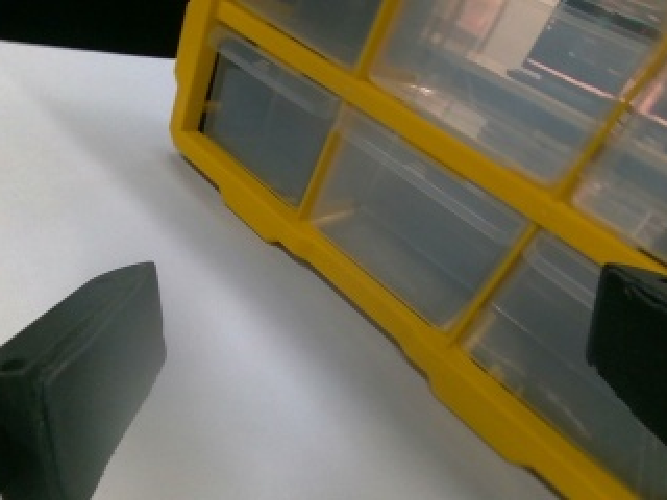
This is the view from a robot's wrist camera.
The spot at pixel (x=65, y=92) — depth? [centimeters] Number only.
37

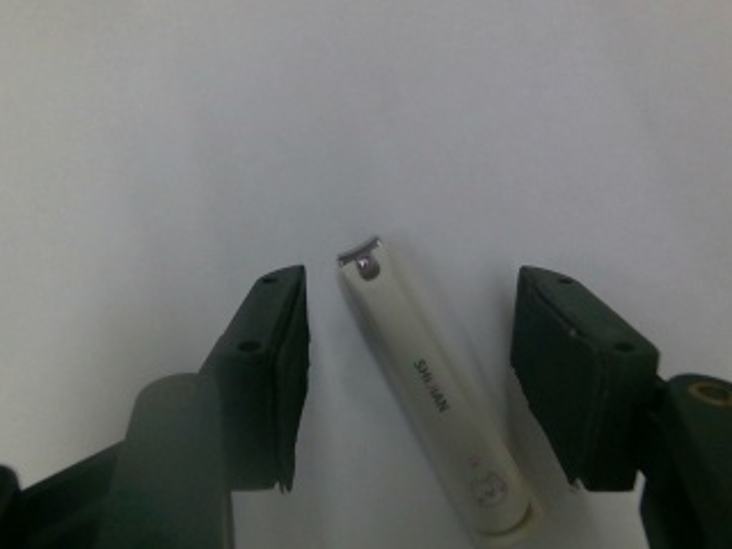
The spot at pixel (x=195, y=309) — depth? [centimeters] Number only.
13

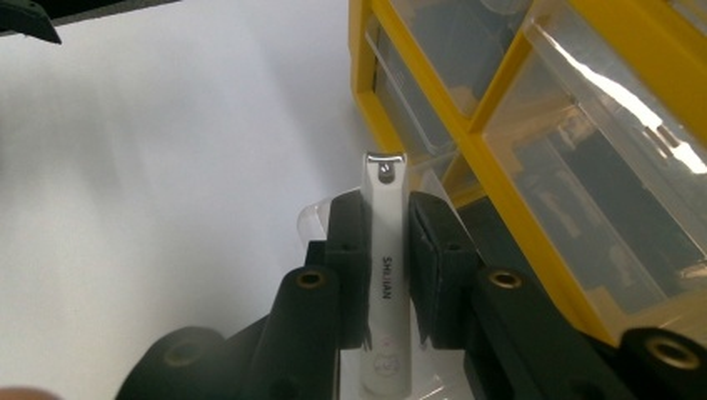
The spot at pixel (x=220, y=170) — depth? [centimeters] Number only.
31

